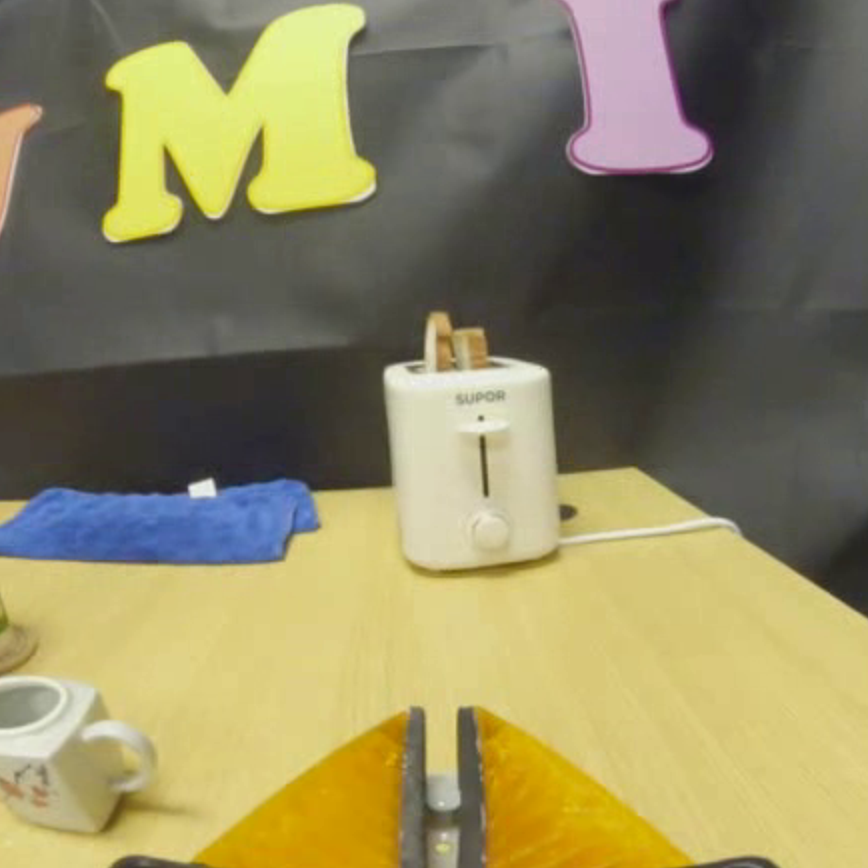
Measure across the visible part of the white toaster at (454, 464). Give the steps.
Physical size ≈ 12.6 cm
Edges: (390, 469), (554, 457)
Apparent size = √((554 - 390)² + (469 - 457)²) = 164 px
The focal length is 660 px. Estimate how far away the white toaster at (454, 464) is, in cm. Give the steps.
Depth = focal length × physical size / apparent size = 660 × 12.6 / 164 = 50.7 cm
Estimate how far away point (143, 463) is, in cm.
81.2
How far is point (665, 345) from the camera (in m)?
0.698
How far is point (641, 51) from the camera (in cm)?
57.5
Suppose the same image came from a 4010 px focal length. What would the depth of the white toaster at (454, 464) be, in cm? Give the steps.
Depth = focal length × physical size / apparent size = 4010 × 12.6 / 164 = 308.1 cm
